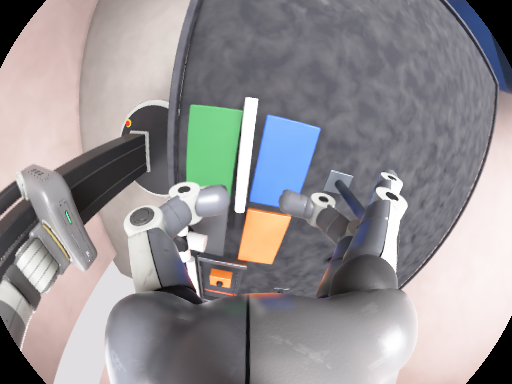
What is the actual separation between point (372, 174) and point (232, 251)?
409mm

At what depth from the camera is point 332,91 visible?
25.0cm

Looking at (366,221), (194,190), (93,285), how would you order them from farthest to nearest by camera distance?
1. (93,285)
2. (194,190)
3. (366,221)

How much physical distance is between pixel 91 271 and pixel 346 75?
2723 mm

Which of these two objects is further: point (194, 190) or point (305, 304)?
point (194, 190)

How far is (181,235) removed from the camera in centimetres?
33.1

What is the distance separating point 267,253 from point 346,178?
0.901ft

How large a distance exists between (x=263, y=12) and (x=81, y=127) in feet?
6.236

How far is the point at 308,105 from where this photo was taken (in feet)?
0.878

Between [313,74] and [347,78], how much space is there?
67mm

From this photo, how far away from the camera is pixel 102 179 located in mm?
503

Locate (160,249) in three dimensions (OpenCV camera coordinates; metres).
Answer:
(-0.048, 0.029, 0.074)

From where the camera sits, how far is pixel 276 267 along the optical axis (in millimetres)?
485

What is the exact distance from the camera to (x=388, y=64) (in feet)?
0.659

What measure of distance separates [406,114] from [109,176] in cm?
101.2

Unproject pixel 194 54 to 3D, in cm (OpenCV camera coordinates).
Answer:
(-11.1, -24.8, 22.5)

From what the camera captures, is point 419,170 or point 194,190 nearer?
point 194,190

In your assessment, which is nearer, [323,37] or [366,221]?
[366,221]

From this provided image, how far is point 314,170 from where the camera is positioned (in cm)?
32.8

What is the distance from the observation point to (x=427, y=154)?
28.0 centimetres

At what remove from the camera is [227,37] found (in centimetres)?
21.0

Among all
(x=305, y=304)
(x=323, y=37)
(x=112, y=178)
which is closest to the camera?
(x=305, y=304)

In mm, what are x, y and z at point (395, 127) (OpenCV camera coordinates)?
(301, -139, 265)
